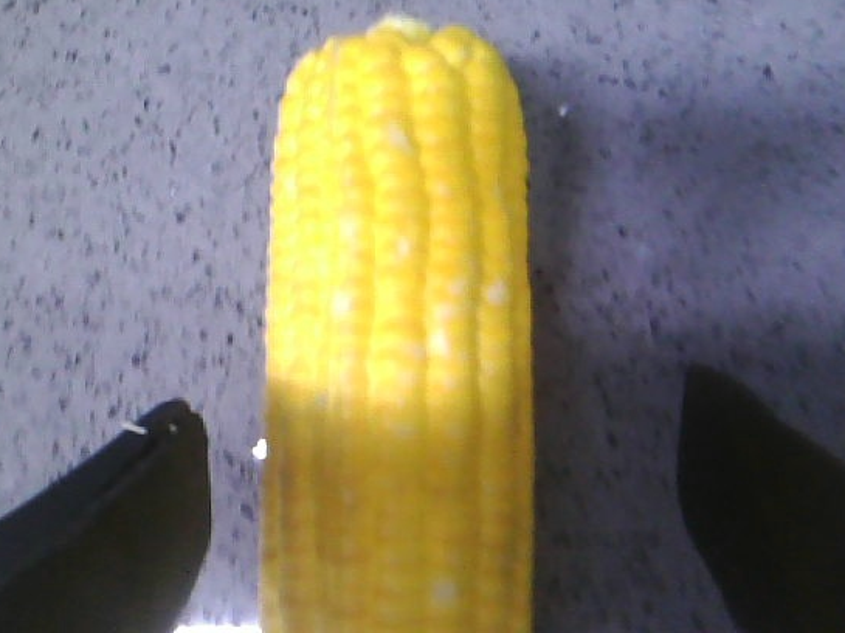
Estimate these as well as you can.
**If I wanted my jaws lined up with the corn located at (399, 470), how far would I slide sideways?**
left: 0.3 inches

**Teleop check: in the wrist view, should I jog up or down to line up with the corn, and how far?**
down: 0.3 inches

